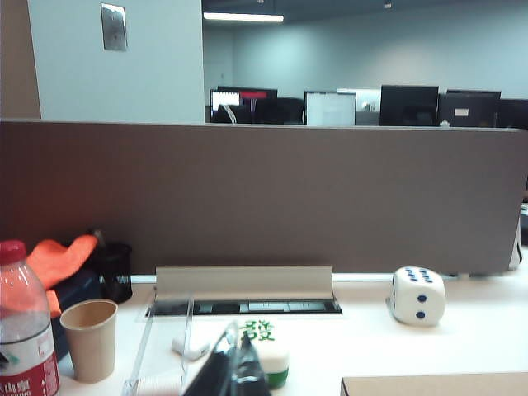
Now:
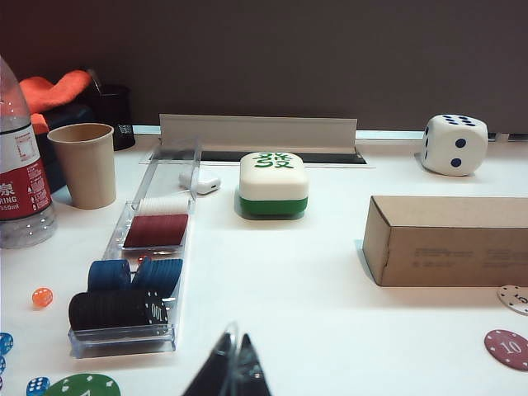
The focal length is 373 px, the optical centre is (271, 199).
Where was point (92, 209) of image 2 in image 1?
[93, 383]
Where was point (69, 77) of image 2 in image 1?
[78, 245]
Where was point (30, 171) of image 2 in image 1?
[45, 365]
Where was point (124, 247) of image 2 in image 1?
out of view
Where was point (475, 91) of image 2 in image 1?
[433, 239]
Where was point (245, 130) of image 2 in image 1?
[233, 279]
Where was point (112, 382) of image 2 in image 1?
out of view
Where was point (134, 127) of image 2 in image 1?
[132, 277]
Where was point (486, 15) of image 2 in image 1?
[433, 181]
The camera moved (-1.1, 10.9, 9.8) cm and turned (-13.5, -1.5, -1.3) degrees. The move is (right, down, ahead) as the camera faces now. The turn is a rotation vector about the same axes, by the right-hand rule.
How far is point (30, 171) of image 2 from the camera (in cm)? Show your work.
Same point in image 1: (45, 365)
Lens distortion: small
Without the rotation = (45, 365) rotated by (13.5, 1.5, 1.3) degrees = (71, 262)
Disparity in y = 262 - 171 = 91 px
Pixels from centre = 262 - 199 = 63 px
Depth = (focal length * move down - pixels from centre * move ahead) / disparity = (373 * 10.9 - 63 * 9.8) / 91 = (4065.7 - 617.4) / 91 = 3448.3 / 91 = 37.9 cm
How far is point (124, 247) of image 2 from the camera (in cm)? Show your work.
Same point in image 1: out of view, so can't triangulate
Estimated depth ~ 38.2 cm
